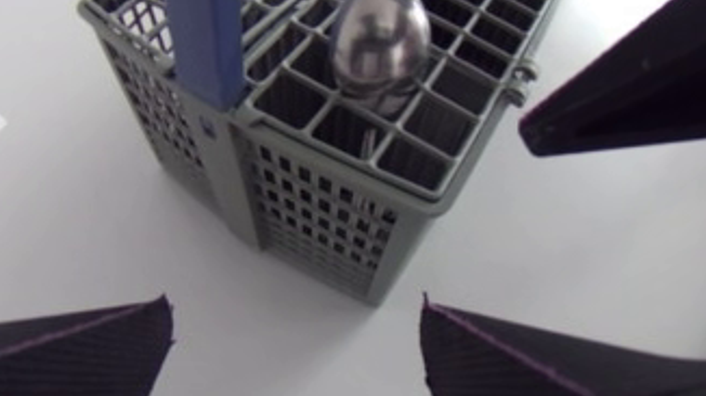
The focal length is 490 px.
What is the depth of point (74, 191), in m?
0.254
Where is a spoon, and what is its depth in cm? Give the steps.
Position in the image: (382, 33)
Edges: (334, 38), (429, 38)
Size in the image = 429 − 334 = 95 px
Actual size ≈ 2.5 cm
Distance = focal length × actual size ÷ size in the image = 490 × 2.5 ÷ 95 = 12.9 cm
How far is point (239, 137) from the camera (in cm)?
14.7
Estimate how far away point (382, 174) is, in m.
0.125
